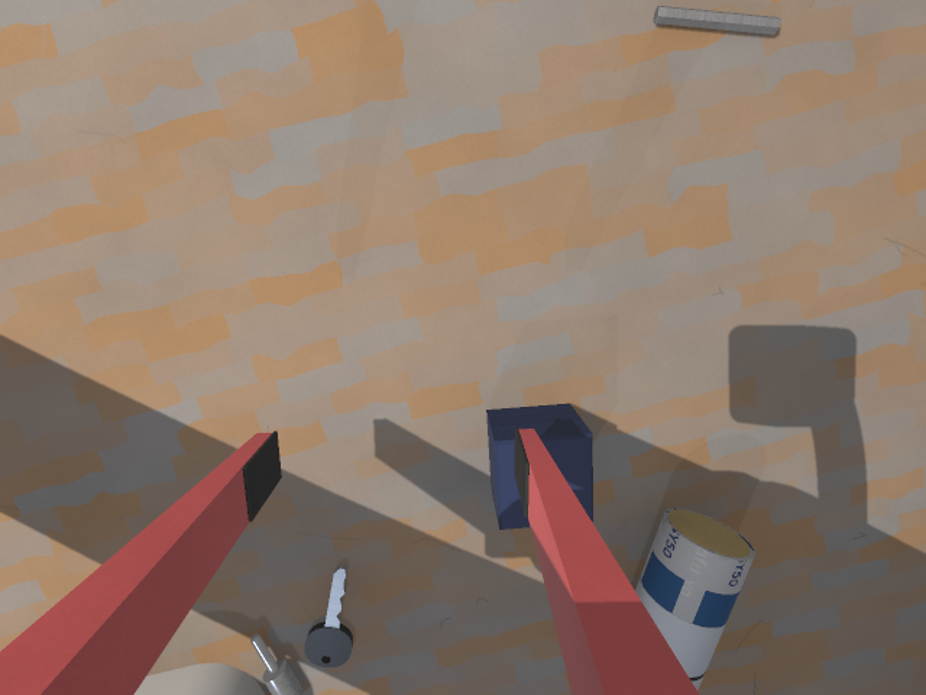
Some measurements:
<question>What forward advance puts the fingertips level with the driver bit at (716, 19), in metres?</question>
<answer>To be level with the driver bit at (716, 19), the gripper must still advance 0.048m.</answer>
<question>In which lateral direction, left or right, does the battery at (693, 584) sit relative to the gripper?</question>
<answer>Aligning the TCP with the battery at (693, 584) requires a shift to the right.</answer>
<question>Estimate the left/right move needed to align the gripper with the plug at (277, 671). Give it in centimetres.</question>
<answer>Relative to the jaws, the side-to-side position of the plug at (277, 671) is 5.8cm to the left.</answer>
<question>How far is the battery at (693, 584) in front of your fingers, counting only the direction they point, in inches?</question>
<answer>The along-axis distance from the fingertips to the battery at (693, 584) works out to 0.7in.</answer>
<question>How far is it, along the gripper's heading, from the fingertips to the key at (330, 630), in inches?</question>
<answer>In the gripper's forward direction, the gap from the tips to the key at (330, 630) measures 1.7in.</answer>
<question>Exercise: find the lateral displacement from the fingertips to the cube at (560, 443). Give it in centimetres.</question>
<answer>Relative to the jaws, the side-to-side position of the cube at (560, 443) is 5.1cm to the right.</answer>
